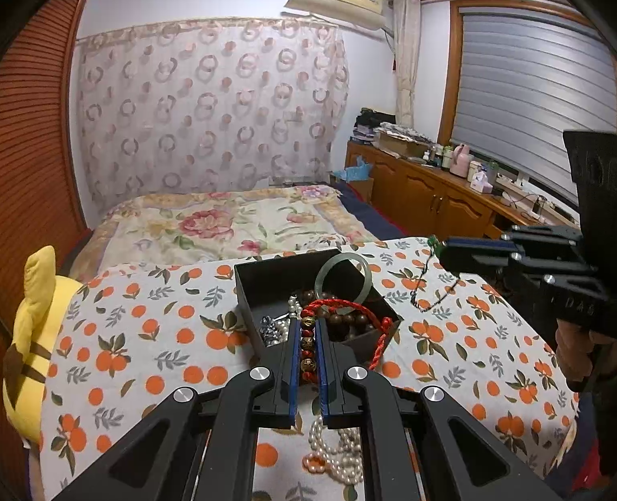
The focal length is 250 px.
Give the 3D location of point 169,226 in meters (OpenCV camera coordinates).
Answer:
(-0.622, -0.115, 0.986)

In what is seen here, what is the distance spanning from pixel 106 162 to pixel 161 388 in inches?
82.77

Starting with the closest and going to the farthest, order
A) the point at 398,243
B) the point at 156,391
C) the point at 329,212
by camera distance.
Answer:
the point at 156,391
the point at 398,243
the point at 329,212

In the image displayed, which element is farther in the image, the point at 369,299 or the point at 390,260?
the point at 390,260

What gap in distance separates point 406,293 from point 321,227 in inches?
30.57

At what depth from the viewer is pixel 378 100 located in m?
2.052

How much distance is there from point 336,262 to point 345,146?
2.257 metres

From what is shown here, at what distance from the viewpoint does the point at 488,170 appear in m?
1.305

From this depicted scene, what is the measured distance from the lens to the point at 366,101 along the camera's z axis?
203.8 centimetres

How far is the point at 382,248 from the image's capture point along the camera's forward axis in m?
0.432

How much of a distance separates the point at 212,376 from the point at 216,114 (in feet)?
6.503

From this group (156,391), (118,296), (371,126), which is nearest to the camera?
(156,391)

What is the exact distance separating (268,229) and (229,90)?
1.360 meters

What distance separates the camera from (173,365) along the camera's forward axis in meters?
0.199

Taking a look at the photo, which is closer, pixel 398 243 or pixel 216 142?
pixel 398 243

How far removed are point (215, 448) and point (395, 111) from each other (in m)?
2.482

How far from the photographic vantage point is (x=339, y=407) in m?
0.065

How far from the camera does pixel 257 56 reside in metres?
1.492

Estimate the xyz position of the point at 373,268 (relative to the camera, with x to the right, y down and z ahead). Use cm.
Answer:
(10.2, 2.7, 37.8)

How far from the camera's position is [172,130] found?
155.3 cm

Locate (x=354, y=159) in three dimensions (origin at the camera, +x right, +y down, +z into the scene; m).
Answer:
(0.433, -0.859, 2.197)

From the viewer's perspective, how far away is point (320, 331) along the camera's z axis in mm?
106
